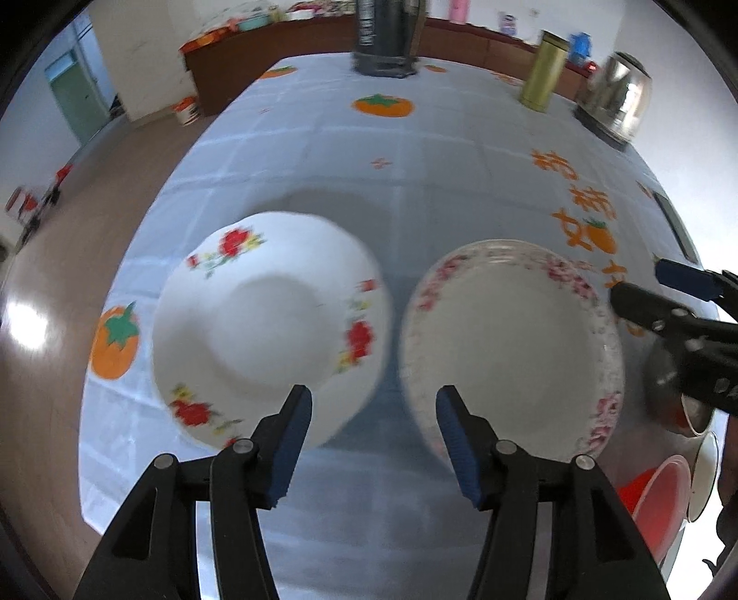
Along the camera's viewing axis, the spot at (352, 505) is 6.2 inches out.
Along the camera's viewing axis, the spot at (367, 392) is 6.2 inches out.
Along the camera's viewing axis, the spot at (531, 205) is 10.2 inches out.
Along the camera's viewing axis, the spot at (273, 102) is 13.8 inches out.
Along the camera's viewing axis, the spot at (255, 470) is 2.7 inches out.
Along the camera's viewing axis, the spot at (573, 156) is 12.5 inches out.
The depth of the spot at (301, 83) is 15.1 inches.
